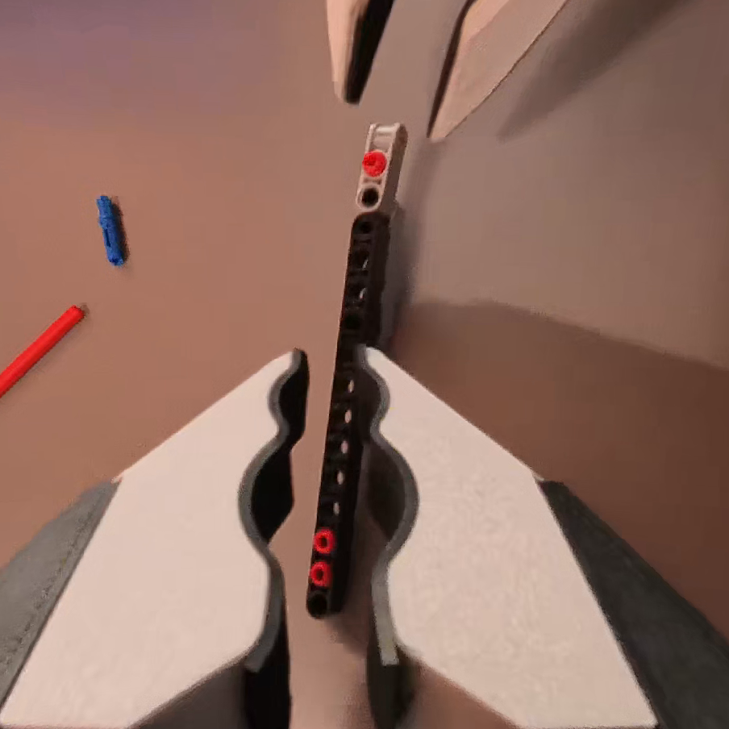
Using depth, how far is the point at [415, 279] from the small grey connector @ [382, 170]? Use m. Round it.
0.03 m

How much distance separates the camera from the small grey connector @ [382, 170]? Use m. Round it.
0.17 m

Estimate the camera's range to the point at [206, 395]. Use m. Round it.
0.19 m

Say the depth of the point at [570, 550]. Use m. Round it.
0.08 m

